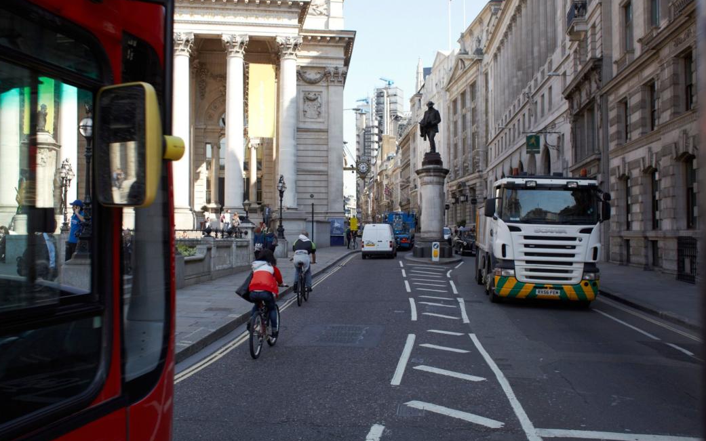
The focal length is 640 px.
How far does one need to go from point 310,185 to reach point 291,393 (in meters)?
45.6

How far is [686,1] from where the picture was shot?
2191 cm

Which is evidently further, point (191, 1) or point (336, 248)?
point (336, 248)

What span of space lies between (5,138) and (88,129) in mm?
352

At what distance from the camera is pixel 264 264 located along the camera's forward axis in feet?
34.4

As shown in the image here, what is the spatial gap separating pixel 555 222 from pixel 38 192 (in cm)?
1417

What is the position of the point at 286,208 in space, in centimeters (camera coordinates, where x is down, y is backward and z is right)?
(-88, -4634, -481)

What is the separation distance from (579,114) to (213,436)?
35.1 m

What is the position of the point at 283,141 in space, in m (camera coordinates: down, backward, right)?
(-5.75, -46.81, -5.11)

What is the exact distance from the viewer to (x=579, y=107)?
3633 centimetres

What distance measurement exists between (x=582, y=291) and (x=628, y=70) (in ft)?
53.6

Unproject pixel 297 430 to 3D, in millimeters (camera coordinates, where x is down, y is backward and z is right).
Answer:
(1962, -6009, -520)

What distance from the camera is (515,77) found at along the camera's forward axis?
200ft

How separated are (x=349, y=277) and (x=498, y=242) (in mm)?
9648

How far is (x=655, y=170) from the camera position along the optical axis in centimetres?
2610

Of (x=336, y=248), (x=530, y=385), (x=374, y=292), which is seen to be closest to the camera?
(x=530, y=385)

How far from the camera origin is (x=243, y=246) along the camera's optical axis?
86.1 ft

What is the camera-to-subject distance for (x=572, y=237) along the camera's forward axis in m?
15.0

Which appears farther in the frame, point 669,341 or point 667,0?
point 667,0

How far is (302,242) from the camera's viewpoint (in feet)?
52.8

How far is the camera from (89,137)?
8.21 ft

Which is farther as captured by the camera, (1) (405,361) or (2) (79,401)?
(1) (405,361)

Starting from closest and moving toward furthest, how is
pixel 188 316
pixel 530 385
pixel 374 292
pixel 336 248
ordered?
pixel 530 385 < pixel 188 316 < pixel 374 292 < pixel 336 248
